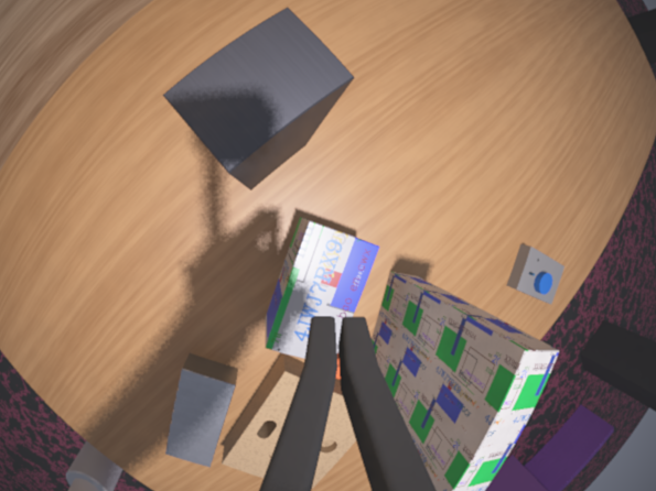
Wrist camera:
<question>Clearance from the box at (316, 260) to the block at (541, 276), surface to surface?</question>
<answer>245 millimetres</answer>
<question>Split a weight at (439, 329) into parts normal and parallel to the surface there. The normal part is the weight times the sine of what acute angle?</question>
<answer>0°</answer>
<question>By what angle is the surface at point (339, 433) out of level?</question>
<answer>0°</answer>
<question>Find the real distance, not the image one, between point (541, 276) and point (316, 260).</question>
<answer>338 millimetres</answer>
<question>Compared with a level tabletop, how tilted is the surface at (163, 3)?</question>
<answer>0°</answer>
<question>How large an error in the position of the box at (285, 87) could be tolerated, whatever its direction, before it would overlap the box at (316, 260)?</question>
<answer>56 millimetres</answer>
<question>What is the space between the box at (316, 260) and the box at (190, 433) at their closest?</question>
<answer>73 millimetres</answer>
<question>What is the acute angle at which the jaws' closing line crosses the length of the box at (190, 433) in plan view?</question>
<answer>71°</answer>
